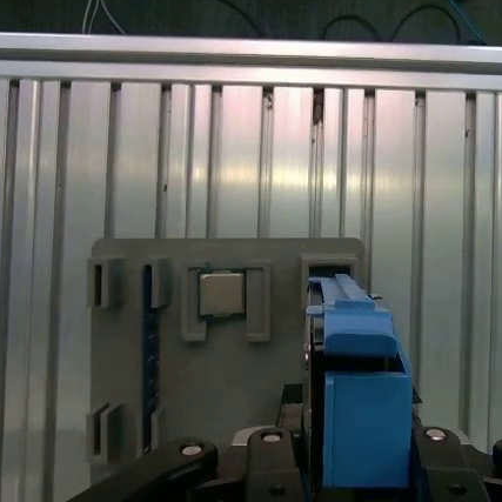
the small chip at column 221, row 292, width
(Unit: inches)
1.3

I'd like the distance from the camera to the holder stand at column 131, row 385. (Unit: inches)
13.8

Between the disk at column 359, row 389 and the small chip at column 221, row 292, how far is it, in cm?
24.5

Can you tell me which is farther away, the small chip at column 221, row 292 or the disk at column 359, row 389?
small chip

